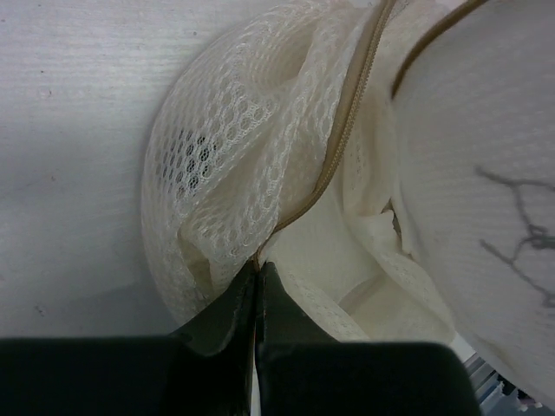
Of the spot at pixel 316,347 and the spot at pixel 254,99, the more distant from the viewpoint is the spot at pixel 254,99.
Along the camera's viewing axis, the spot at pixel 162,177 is 11 cm out.
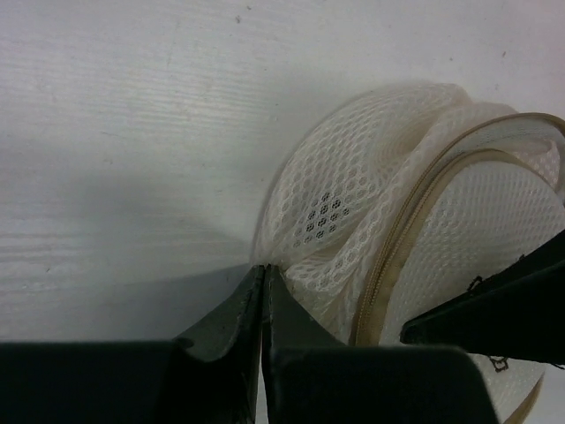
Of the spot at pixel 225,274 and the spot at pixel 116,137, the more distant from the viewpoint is the spot at pixel 225,274.
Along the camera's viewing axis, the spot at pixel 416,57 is 17 cm out.
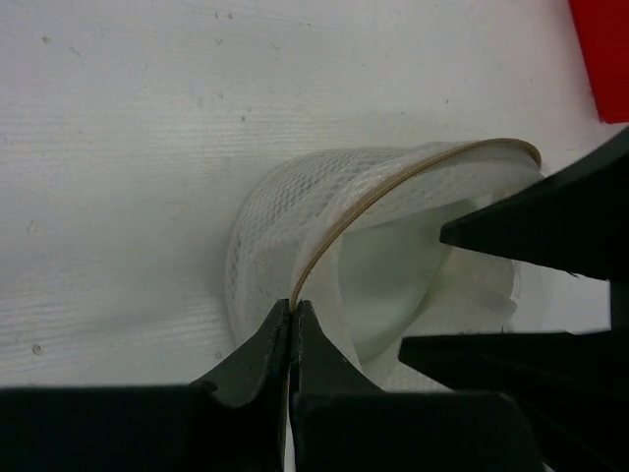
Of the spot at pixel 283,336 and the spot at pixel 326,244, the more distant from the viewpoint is the spot at pixel 326,244.
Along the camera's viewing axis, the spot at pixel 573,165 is 16 cm out.
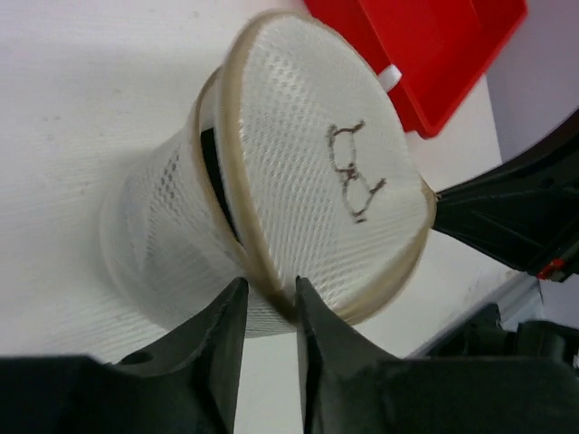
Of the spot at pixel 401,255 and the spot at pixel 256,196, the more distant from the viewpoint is the spot at pixel 401,255.
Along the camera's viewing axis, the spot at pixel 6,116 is 25 cm out.
